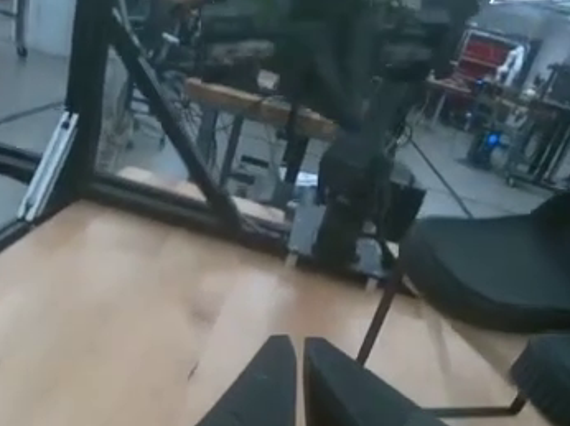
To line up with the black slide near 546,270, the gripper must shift right.
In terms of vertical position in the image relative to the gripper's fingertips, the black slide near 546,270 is further up.
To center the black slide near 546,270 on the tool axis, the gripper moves 18.0 cm right and 5.2 cm down.
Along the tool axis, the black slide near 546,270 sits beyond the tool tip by 21.9 cm.
